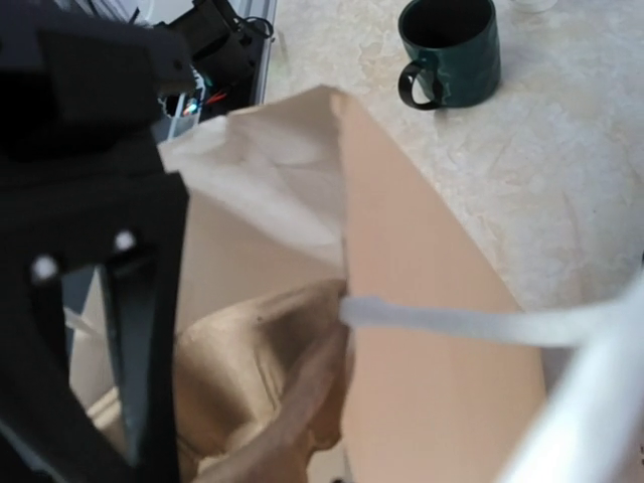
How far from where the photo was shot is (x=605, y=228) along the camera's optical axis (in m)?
0.377

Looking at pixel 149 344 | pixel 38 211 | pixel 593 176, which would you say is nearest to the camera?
pixel 38 211

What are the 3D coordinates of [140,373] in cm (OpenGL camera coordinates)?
(-3.8, -2.8, -10.5)

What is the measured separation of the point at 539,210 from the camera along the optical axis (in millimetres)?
405

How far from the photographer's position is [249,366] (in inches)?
7.36

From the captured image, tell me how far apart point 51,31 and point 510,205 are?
0.402 m

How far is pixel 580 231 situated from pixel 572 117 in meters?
0.117

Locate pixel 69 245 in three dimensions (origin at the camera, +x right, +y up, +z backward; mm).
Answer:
(-43, -1, -83)

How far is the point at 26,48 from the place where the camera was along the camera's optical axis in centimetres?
6.7

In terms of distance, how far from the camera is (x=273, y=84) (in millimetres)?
599

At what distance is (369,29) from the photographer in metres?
0.582

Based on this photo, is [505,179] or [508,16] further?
[508,16]

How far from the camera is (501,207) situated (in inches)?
16.52

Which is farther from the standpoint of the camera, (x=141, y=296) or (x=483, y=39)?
(x=483, y=39)

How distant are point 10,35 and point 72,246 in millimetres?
36

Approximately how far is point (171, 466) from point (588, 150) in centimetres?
42.5

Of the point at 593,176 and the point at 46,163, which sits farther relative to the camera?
the point at 593,176

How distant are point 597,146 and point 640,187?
2.12 inches

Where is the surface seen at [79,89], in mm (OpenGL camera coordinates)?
(-38, 24, -75)

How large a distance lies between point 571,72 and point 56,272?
0.500 metres

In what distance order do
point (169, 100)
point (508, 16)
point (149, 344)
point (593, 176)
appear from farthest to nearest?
point (169, 100), point (508, 16), point (593, 176), point (149, 344)

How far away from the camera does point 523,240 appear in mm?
400

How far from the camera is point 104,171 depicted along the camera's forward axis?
0.091 m
